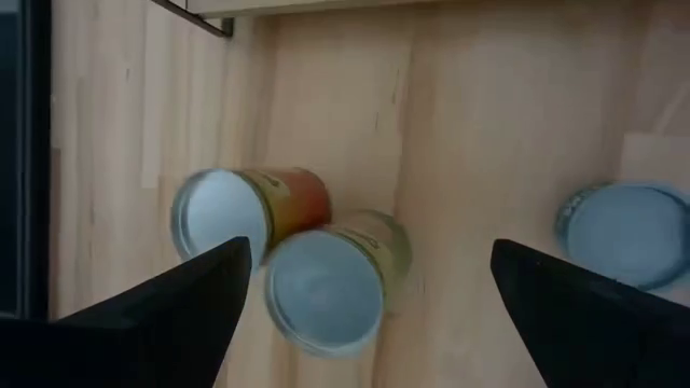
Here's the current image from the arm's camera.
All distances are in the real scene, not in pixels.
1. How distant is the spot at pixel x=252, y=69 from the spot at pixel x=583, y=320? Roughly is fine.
That's roughly 0.28 metres.
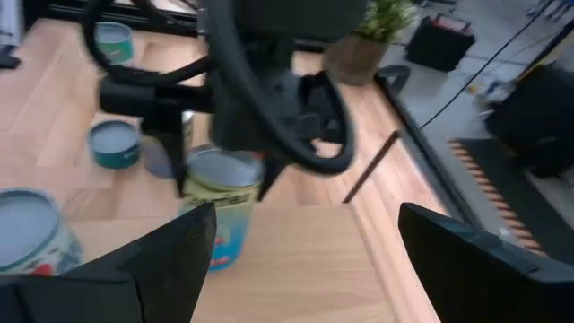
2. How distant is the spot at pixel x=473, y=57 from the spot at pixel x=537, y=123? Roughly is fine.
That's roughly 1.63 metres.
